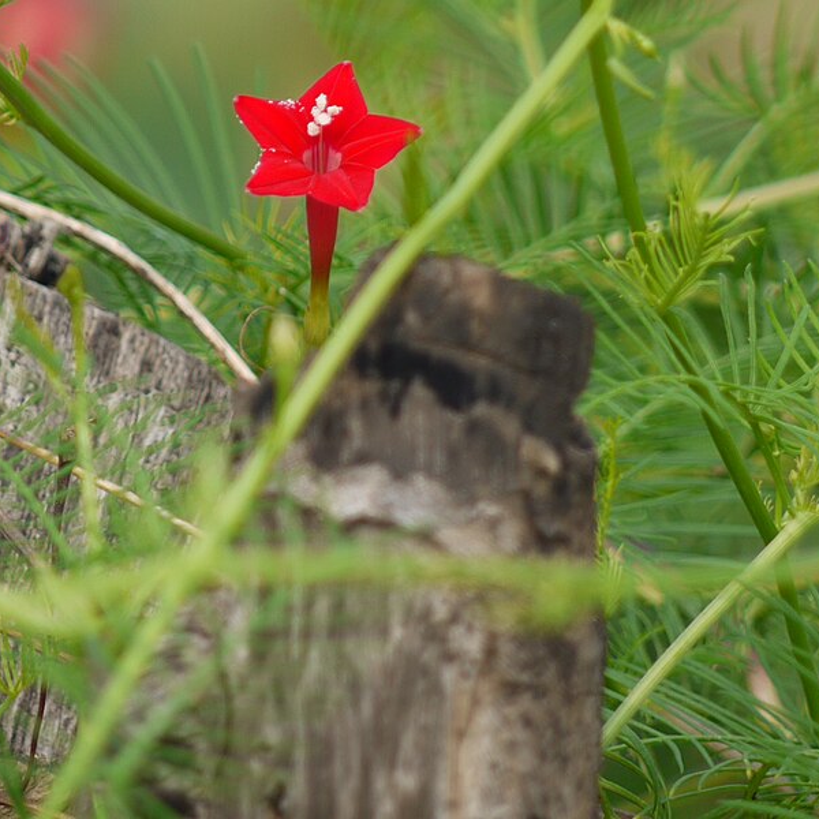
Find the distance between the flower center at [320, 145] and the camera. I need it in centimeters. Depth: 21.9 cm.
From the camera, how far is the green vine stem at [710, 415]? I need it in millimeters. Approximately 197 mm.
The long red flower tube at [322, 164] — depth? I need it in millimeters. About 219 mm.
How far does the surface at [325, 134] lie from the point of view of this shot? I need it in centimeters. Roughly 22.0 cm.
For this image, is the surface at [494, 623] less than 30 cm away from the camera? Yes.
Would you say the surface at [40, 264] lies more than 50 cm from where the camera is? No.
